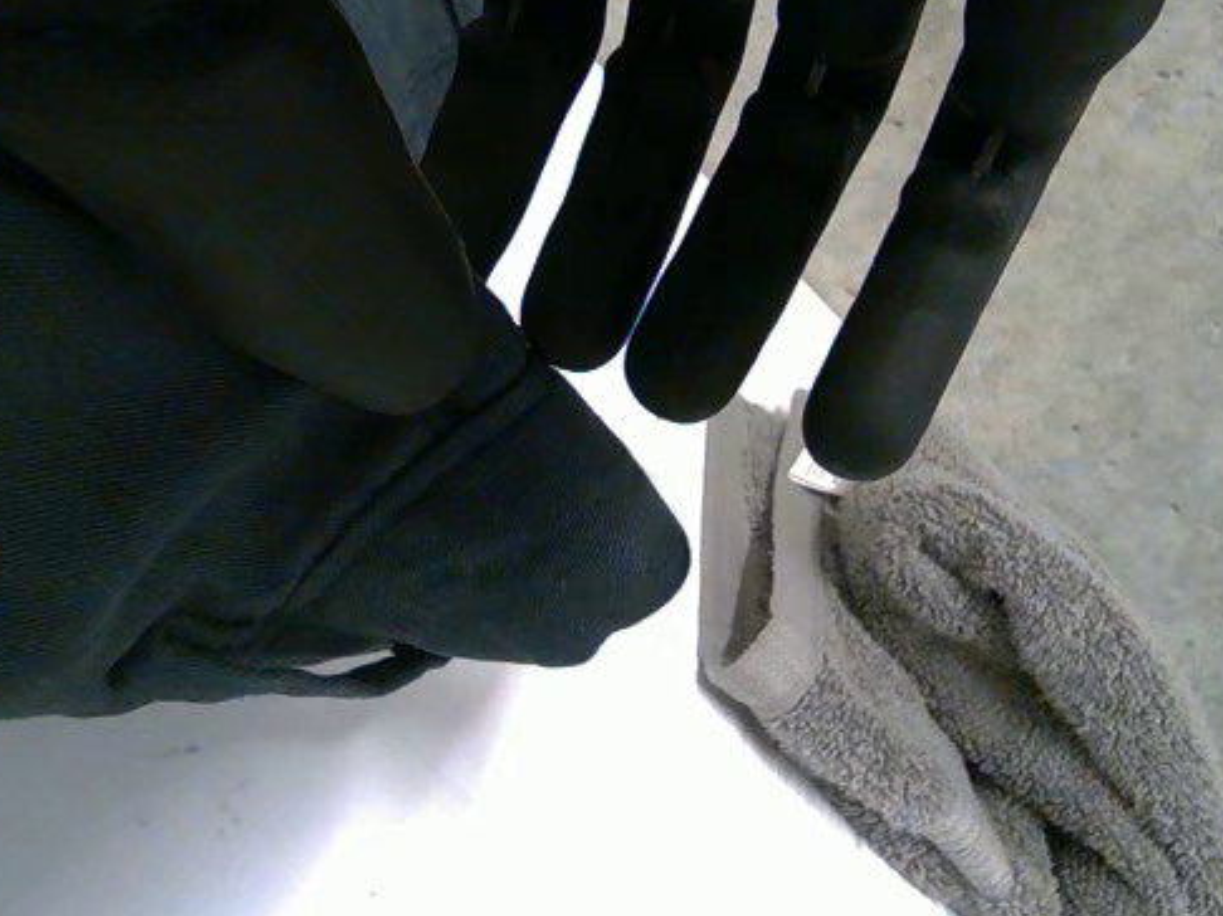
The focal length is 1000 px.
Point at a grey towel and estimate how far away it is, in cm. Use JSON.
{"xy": [932, 650], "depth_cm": 30.8}
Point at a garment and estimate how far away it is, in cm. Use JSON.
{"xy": [44, 504], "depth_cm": 8.4}
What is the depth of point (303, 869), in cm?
16.3
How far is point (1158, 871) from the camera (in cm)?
27.6
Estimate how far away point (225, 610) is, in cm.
10.7
